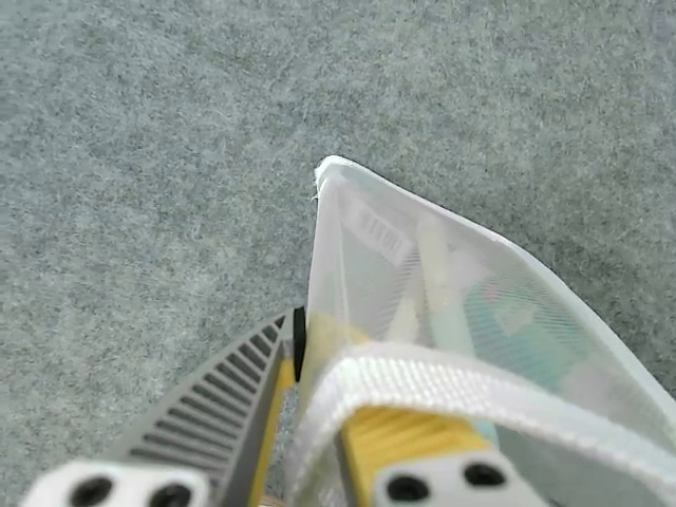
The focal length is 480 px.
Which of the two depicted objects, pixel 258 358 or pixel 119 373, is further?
pixel 119 373

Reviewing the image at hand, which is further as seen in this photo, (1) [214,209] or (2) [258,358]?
(1) [214,209]

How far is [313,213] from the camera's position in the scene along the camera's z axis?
27.0 cm

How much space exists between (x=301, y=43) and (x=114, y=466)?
0.810 ft

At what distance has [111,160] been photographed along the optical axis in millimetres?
258

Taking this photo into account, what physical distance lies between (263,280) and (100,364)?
0.097m

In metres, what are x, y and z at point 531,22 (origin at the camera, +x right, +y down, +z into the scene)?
(0.122, -0.134, 0.286)

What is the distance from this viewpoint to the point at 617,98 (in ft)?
0.961

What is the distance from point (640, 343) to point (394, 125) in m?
0.201

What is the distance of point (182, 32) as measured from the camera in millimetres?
262

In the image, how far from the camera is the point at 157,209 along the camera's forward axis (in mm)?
260

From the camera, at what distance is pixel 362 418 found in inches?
3.50

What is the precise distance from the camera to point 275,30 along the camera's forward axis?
10.54 inches

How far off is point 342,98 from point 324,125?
0.018 meters

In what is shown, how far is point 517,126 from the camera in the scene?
28.5 cm

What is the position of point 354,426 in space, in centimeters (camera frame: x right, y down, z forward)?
(0.5, 3.2, 8.8)
